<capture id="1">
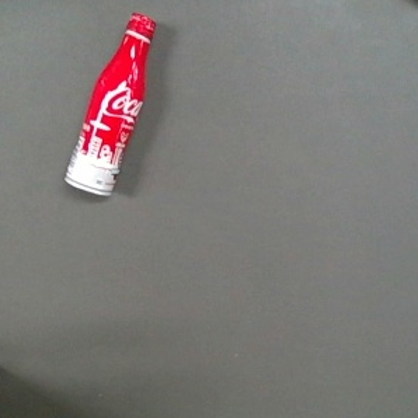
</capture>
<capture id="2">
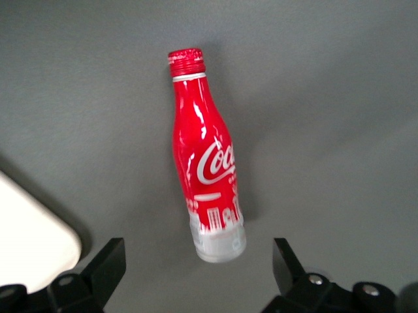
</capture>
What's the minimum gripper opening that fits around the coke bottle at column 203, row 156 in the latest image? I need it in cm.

4.8

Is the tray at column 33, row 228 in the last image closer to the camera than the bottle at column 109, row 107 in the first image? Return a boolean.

True

